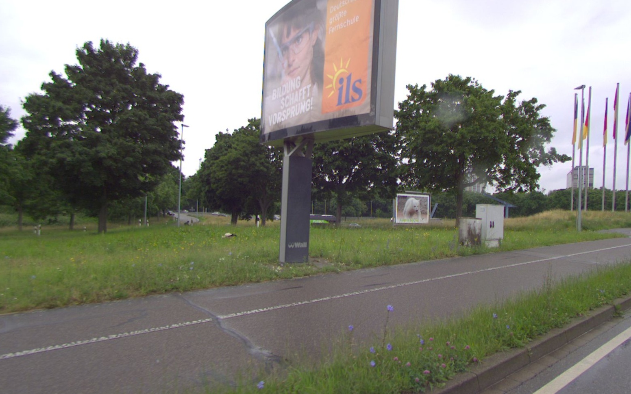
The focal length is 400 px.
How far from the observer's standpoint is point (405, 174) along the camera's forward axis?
128 feet

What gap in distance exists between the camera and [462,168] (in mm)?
35818

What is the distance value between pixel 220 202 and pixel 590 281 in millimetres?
50590

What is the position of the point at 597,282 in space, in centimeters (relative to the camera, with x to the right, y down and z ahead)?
(475, 138, 665)

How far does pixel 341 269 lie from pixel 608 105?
77293 mm

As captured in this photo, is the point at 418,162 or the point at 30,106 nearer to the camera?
the point at 30,106

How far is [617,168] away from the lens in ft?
193

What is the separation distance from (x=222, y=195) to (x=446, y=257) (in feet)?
125

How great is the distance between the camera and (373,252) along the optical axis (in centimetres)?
958

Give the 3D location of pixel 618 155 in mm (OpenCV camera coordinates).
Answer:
(44958, -5887, 58901)

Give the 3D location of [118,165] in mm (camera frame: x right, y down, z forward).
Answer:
(-13454, -2055, 28019)

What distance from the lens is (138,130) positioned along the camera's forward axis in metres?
29.8

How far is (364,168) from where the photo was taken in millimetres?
35825

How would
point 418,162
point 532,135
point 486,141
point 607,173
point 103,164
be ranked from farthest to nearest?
point 607,173 > point 418,162 > point 532,135 > point 486,141 > point 103,164

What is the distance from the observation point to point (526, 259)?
1030 centimetres

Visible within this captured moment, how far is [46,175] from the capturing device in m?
28.0

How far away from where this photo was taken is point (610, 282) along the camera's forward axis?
601 centimetres

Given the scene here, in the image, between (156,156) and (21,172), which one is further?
(21,172)

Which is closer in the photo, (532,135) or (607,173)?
(532,135)

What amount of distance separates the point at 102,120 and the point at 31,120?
18.5ft

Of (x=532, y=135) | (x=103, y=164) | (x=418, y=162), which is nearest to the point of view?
(x=103, y=164)

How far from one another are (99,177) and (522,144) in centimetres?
3281

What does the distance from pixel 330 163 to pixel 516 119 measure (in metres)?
15.7
